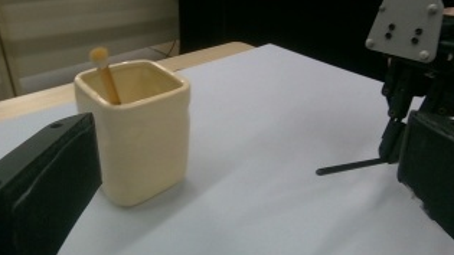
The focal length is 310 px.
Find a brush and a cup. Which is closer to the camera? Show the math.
Brush: at (100, 54), depth ~ 20.4 cm
Cup: at (141, 126), depth ~ 24.7 cm
Compare the depths: 20.4 < 24.7
Closer to the camera: brush
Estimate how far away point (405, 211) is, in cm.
31.1
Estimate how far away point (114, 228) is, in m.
0.268
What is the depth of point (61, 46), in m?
1.458
